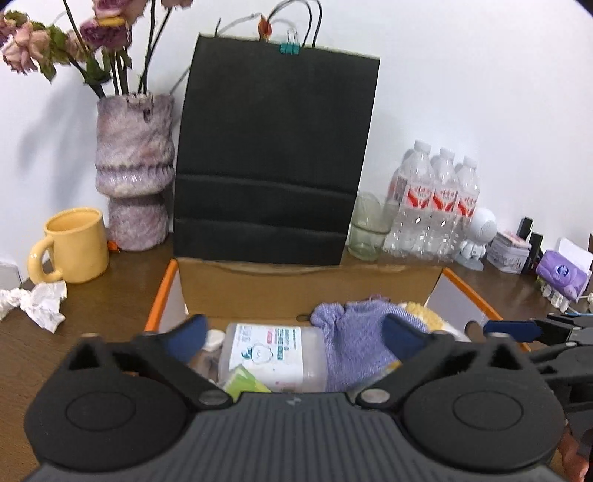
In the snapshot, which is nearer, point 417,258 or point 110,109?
point 110,109

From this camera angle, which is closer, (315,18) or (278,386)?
(278,386)

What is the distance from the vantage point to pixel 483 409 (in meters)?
0.045

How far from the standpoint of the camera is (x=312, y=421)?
5.2cm

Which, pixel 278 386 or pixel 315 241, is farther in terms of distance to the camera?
pixel 315 241

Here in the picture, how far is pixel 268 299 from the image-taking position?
297 mm

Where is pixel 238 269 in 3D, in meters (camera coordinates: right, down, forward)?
(-0.057, 0.021, 0.274)

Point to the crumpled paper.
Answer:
(37, 302)

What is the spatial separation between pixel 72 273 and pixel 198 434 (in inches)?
14.42

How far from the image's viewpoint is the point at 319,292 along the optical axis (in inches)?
12.03

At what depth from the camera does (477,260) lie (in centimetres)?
54.7

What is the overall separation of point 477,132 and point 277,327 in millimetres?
573

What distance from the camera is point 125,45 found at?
0.720 feet

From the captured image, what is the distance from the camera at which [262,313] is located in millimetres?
304

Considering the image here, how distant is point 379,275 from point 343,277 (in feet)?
0.149

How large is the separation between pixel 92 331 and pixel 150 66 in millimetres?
428

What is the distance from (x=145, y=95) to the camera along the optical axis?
0.291 metres

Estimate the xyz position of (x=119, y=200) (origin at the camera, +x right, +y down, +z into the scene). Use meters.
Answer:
(-0.266, -0.073, 0.354)
